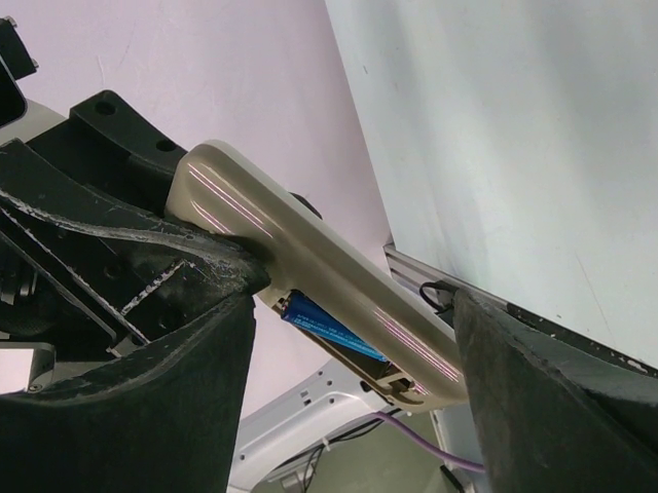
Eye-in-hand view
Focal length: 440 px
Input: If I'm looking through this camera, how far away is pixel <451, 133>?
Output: approx. 42.6 centimetres
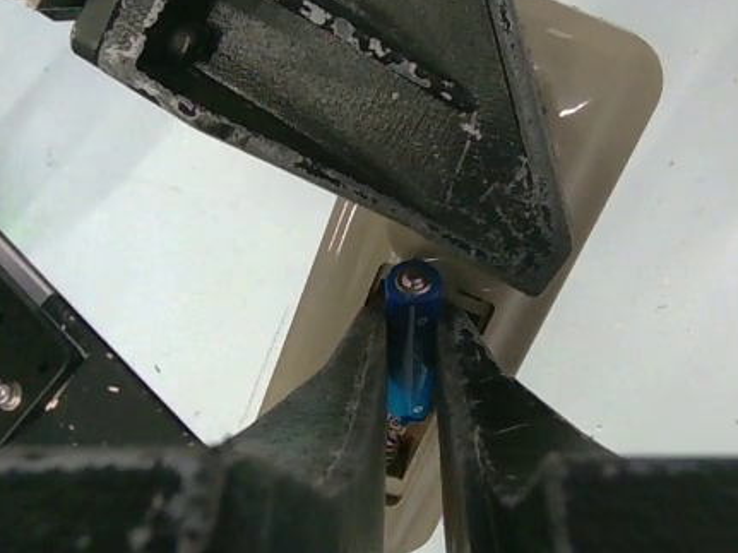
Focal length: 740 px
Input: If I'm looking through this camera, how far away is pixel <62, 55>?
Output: approx. 44.2 centimetres
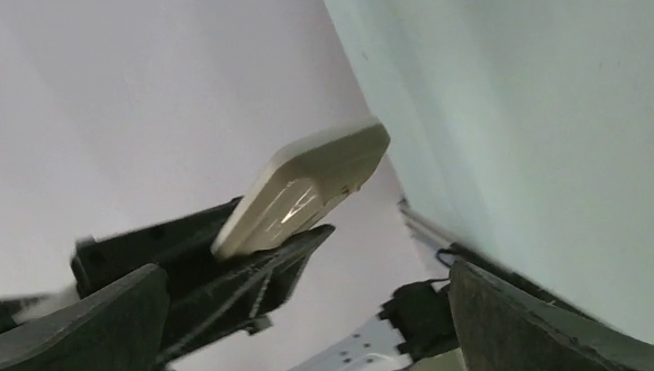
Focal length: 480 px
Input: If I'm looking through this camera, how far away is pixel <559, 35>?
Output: approx. 32.0 centimetres
